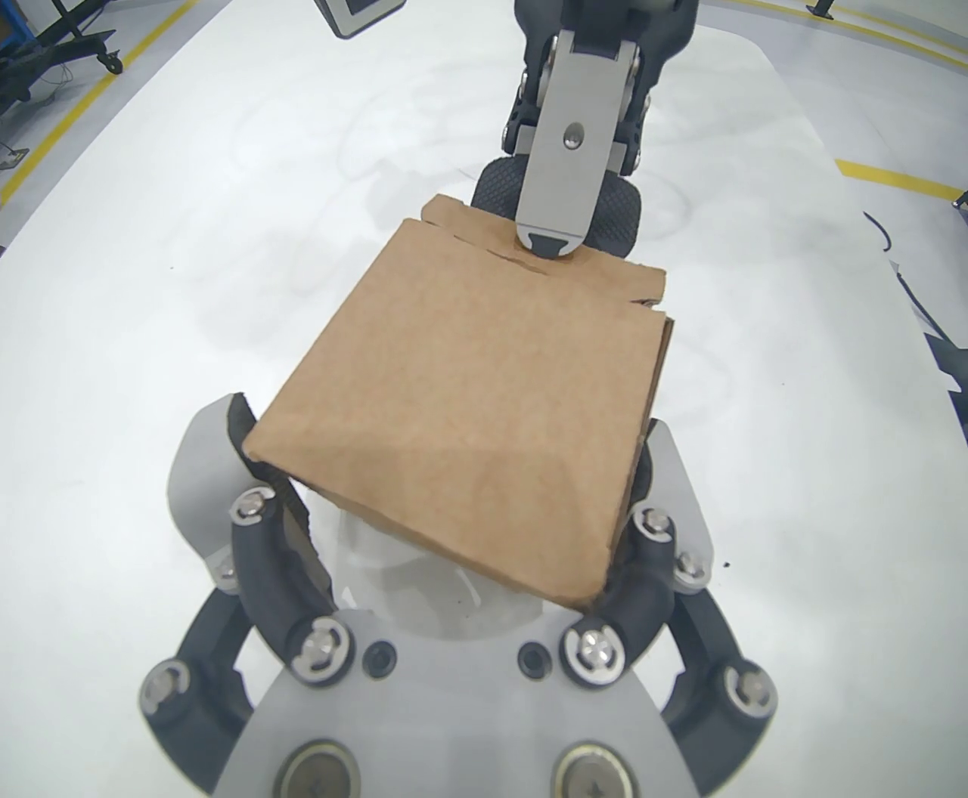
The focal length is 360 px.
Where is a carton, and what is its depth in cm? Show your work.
Position in the image: (470, 394)
Opposite edges: (318, 336), (641, 447)
Apparent span = sqrt((641 - 318)^2 + (447 - 336)^2) = 342 px
Real span ≈ 8.8 cm
Depth = focal length * real span / apparent span = 360 * 8.8 / 342 = 9.3 cm
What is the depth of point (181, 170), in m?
0.234
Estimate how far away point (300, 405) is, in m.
0.089
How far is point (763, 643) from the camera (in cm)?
13.5
